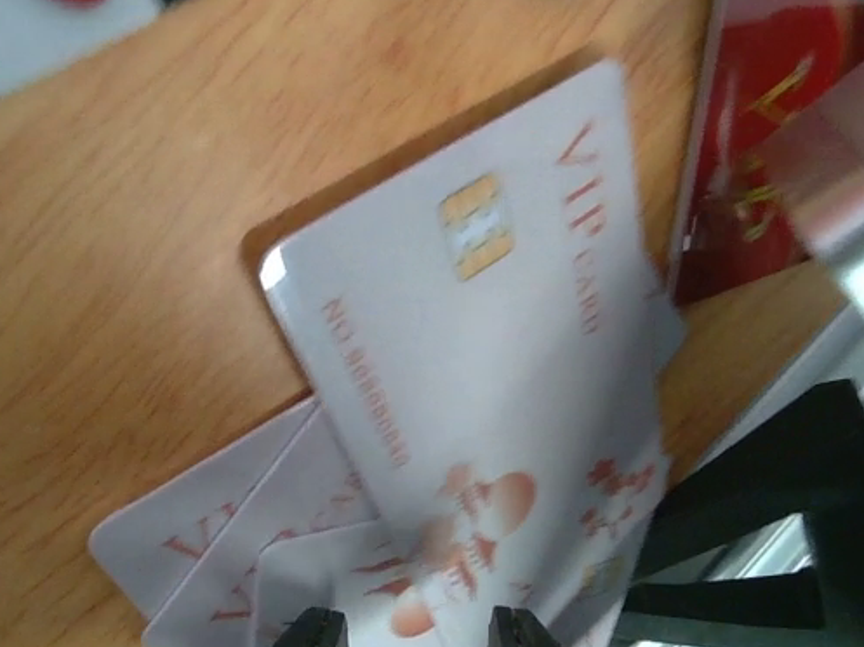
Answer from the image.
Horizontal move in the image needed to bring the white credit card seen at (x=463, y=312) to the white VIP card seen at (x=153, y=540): left.
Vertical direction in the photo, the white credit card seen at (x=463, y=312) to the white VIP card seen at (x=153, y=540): down.
